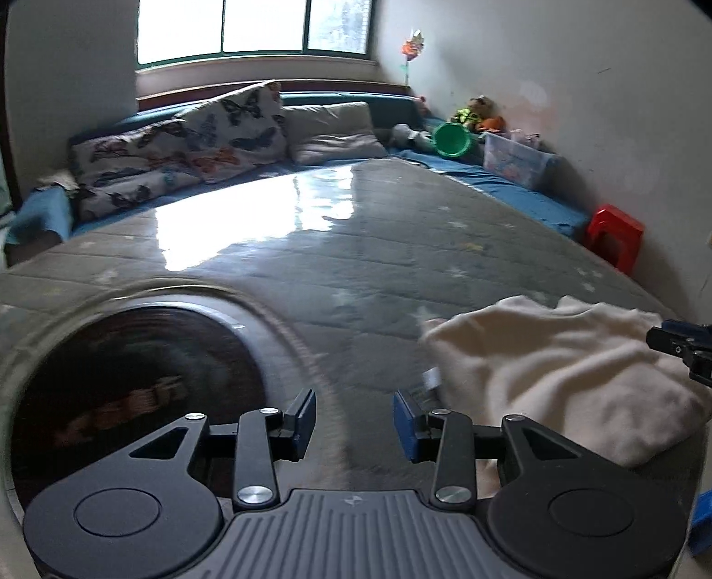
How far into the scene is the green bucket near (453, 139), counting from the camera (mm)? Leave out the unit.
2011

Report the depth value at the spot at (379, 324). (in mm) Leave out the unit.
269

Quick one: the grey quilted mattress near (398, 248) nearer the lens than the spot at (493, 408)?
No

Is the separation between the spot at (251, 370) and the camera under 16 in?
Yes

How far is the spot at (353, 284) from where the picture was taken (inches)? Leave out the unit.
12.2

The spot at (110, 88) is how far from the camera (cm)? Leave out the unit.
120.4

